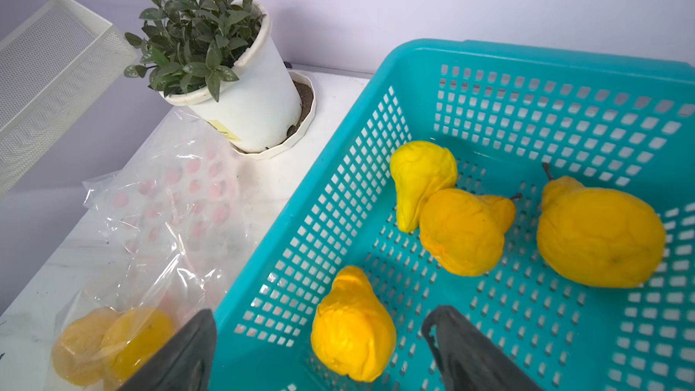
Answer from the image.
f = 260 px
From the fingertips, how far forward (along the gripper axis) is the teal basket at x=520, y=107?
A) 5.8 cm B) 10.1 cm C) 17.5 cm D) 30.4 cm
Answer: C
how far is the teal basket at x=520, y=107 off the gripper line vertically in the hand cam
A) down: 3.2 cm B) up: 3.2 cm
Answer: B
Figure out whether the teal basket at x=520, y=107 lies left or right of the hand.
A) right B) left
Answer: A
